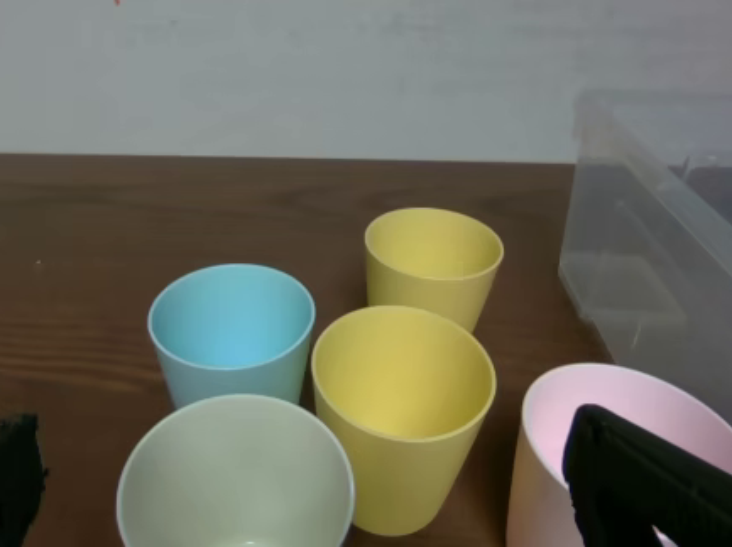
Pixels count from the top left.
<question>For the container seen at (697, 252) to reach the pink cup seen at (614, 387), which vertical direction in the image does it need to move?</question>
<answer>Down</answer>
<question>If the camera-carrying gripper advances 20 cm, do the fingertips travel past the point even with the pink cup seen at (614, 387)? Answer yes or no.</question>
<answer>Yes</answer>
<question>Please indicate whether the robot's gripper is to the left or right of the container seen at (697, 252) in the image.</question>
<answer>Left</answer>
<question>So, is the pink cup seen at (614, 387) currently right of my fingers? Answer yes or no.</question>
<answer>Yes</answer>
